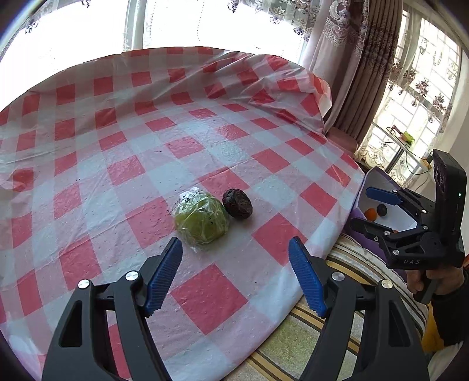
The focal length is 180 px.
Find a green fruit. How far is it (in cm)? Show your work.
Location: (201, 219)
Opposite edges: (177, 230), (222, 204)
Size in pixels = sqrt((222 - 177)^2 + (230 - 204)^2) = 52 px
Real size ≈ 5.6 cm
Depth = focal length * real size / size in pixels = 180 * 5.6 / 52 = 19.4 cm
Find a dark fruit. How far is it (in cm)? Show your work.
Location: (238, 205)
Opposite edges: (228, 190), (246, 218)
Size in pixels = sqrt((246 - 228)^2 + (218 - 190)^2) = 33 px
Real size ≈ 4.0 cm
Depth = focal length * real size / size in pixels = 180 * 4.0 / 33 = 21.8 cm
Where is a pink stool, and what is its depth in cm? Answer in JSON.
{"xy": [334, 135], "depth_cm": 112.8}
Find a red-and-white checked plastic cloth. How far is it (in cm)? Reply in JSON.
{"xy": [103, 144], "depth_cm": 27.9}
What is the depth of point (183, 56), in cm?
43.3
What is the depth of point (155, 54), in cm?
37.8
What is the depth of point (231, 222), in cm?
22.0
